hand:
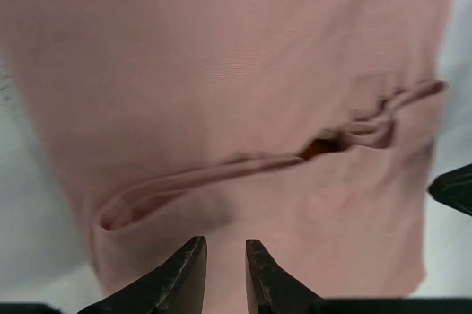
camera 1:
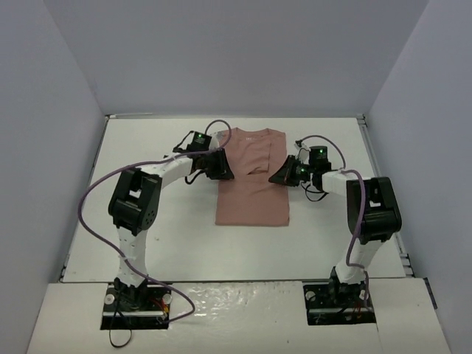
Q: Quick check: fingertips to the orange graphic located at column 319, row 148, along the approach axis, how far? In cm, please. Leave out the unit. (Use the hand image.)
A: 7.5
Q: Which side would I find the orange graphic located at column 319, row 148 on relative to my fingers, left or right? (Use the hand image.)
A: right
